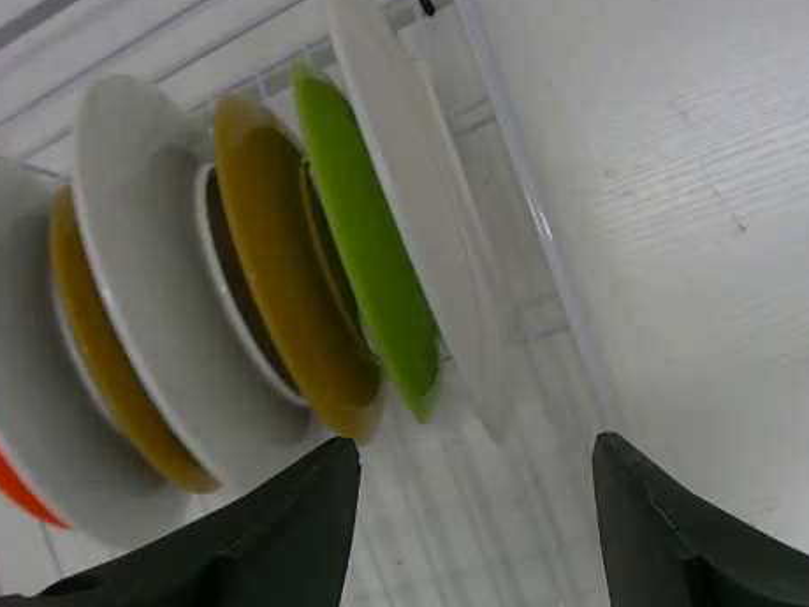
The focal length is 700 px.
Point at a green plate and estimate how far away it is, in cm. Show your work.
Pixel: (400, 322)
Endpoints: (298, 62), (432, 405)
Span in pixels = sqrt((432 - 298)^2 + (405 - 62)^2) = 368 px
Actual span ≈ 13.0 cm
Depth = focal length * actual span / span in pixels = 700 * 13.0 / 368 = 24.7 cm
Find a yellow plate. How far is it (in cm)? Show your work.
Pixel: (131, 405)
Endpoints: (49, 221), (183, 488)
Span in pixels = sqrt((183 - 49)^2 + (488 - 221)^2) = 299 px
Actual span ≈ 11.0 cm
Depth = focal length * actual span / span in pixels = 700 * 11.0 / 299 = 25.8 cm
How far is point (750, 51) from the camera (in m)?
0.305
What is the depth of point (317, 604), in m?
0.118
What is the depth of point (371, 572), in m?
0.390
